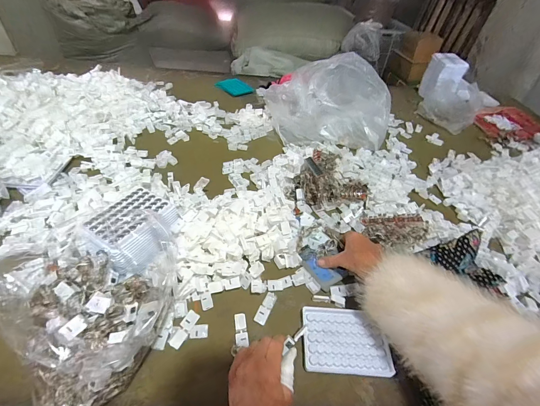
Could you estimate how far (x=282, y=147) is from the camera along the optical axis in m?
0.84

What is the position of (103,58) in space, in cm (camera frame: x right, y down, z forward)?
(-119.5, -103.1, 201.3)

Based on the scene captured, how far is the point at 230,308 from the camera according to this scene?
1.513 feet

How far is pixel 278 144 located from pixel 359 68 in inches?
14.70

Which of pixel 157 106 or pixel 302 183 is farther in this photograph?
pixel 157 106

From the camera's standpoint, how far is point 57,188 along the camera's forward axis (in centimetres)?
62.6

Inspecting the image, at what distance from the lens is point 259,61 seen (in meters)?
2.08

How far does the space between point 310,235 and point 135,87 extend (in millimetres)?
786

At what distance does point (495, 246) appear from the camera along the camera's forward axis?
618mm

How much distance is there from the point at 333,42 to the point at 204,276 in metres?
2.50

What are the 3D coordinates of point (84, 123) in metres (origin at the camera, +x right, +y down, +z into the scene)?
(-0.516, -0.221, 0.782)

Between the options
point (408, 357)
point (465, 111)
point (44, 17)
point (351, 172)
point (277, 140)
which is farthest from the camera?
point (44, 17)

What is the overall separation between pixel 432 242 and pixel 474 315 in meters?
0.30

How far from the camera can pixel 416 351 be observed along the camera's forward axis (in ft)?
1.16

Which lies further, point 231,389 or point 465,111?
point 465,111

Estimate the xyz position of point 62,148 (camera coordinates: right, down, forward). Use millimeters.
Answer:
(-521, -136, 705)

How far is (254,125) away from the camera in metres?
0.91

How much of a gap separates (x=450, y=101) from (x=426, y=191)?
1.703ft

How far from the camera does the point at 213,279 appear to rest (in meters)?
0.50

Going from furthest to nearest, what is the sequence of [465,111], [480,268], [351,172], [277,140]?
1. [465,111]
2. [277,140]
3. [351,172]
4. [480,268]

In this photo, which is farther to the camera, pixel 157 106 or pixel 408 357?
pixel 157 106

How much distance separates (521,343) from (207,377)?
14.82 inches

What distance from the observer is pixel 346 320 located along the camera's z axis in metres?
0.46
